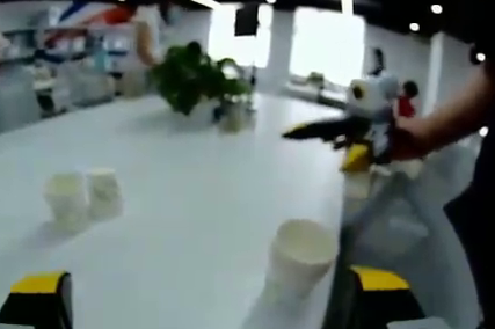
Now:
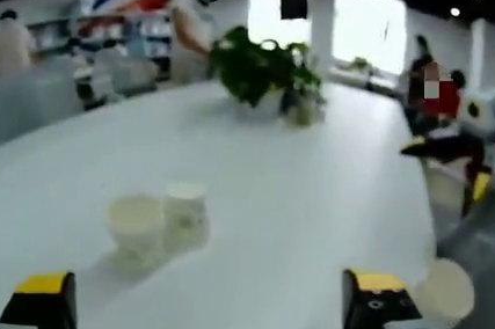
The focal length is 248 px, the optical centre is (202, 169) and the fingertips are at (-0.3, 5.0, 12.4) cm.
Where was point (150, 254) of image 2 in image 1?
[73, 216]
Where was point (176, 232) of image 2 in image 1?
[96, 204]
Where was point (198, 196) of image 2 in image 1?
[111, 172]
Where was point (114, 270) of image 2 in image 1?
[49, 234]
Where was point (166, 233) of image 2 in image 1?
[90, 209]
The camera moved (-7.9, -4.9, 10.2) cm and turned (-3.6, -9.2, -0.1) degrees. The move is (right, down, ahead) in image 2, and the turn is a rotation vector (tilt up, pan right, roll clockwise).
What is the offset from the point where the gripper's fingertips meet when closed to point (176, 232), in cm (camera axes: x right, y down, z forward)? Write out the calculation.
Match in image 1: (96, 204)
Lens distortion: small
With the camera's turn undone = (96, 204) rotated by (3.6, 9.2, 0.1) degrees = (141, 187)
Parallax in y = 187 - 232 = -45 px
Pixels from centre = 187 - 169 = 18 px
Depth = (focal length * move down - pixels from centre * move ahead) / parallax = (248 * (-4.9) - 18 * 10.2) / (-45) = (-1215.2 - 183.6) / (-45) = -1398.8 / (-45) = 31.1 cm
Right of the camera: about -3.3 cm
Down from the camera: about 8.2 cm
From the fingertips = (right, down, depth) - fingertips = (-3.3, 8.2, 31.1) - (-0.3, 5.0, 12.4) = (-3.0, 3.2, 18.7) cm
Between the fingers? no
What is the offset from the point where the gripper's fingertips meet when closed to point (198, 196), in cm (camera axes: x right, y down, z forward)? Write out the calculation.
Match in image 1: (111, 172)
Lens distortion: too large to triangulate
Estimated depth: about 29.7 cm
Right of the camera = (x - centre x) * depth / focal length = (198 - 202) * 29.7 / 248 = -0.5 cm
Down from the camera = (y - centre y) * depth / focal length = (196 - 169) * 29.7 / 248 = 3.2 cm
From the fingertips = (right, down, depth) - fingertips = (-0.5, 3.2, 29.7) - (-0.3, 5.0, 12.4) = (-0.2, -1.8, 17.3) cm
Between the fingers? no
